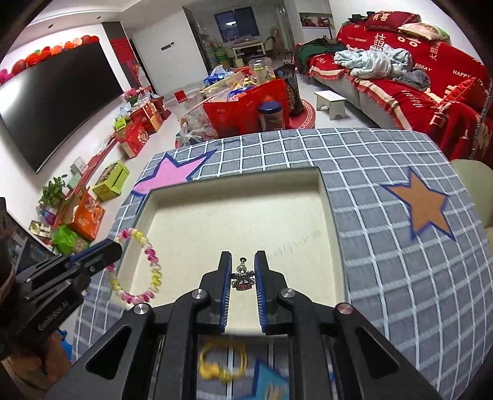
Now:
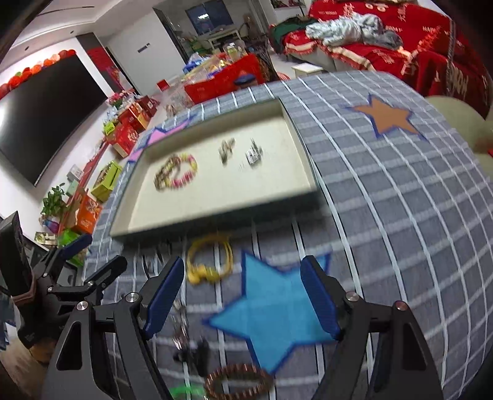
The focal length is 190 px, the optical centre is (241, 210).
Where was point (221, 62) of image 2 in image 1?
[245, 79]
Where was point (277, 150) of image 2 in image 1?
[308, 243]
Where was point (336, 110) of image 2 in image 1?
[374, 188]
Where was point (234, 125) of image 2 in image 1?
[261, 189]
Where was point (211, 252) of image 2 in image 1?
[225, 353]
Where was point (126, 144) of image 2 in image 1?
[135, 145]
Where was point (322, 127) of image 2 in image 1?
[359, 214]
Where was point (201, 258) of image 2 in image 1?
[213, 355]
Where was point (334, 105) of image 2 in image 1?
[372, 180]
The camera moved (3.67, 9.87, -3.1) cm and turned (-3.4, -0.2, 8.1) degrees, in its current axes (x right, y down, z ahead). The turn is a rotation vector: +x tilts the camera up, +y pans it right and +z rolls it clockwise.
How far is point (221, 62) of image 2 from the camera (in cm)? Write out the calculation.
Same point in image 1: (245, 79)
Lens distortion: too large to triangulate
Depth ≈ 83.3 cm
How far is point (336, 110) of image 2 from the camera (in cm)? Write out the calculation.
Same point in image 1: (374, 188)
Lens distortion: too large to triangulate
Depth ≈ 26.3 cm
